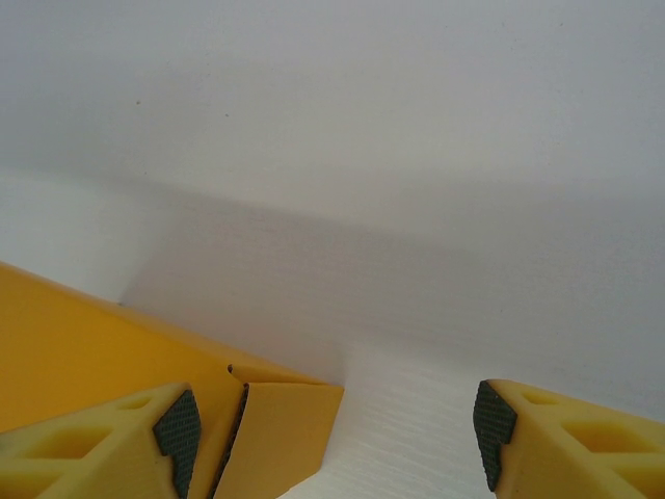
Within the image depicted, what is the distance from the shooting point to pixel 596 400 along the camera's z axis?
0.164 meters

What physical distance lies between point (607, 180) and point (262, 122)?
19.2cm

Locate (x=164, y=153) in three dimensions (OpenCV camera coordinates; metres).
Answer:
(-0.114, -0.064, 0.270)

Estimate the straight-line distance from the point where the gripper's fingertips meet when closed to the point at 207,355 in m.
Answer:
0.040

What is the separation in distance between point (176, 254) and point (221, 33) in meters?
0.166

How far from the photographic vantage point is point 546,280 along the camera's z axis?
0.183 m

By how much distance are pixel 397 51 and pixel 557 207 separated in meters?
0.131

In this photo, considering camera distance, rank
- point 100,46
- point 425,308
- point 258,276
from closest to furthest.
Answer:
point 425,308 → point 258,276 → point 100,46

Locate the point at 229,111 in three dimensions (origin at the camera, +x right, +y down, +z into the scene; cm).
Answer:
(-6.9, -9.0, 26.5)

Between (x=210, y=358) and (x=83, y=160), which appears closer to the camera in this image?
(x=210, y=358)

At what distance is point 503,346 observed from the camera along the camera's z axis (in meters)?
0.179

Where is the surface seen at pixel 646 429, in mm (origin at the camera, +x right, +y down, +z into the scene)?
(52, 30, 67)

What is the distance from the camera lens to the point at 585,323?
0.568 ft

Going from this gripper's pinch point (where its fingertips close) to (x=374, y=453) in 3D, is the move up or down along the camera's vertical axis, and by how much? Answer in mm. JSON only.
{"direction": "down", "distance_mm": 56}

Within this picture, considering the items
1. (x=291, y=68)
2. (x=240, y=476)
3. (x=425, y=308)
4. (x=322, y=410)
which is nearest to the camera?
(x=240, y=476)

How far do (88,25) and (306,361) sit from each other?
34.1cm

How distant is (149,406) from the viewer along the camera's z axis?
78mm

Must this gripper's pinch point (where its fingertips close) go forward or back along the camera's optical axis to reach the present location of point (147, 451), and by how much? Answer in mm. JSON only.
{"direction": "back", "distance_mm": 23}

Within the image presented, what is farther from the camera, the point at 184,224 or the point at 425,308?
the point at 184,224

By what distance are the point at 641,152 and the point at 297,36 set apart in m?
0.210

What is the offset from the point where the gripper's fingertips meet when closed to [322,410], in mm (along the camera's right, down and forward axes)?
(-6, 31, 73)

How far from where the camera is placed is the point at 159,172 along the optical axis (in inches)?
10.49

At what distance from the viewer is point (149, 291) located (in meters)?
0.240

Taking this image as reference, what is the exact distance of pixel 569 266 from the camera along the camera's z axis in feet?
0.596

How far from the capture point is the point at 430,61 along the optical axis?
0.235m

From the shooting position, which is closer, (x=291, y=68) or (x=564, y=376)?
(x=564, y=376)

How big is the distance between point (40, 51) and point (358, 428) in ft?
1.314
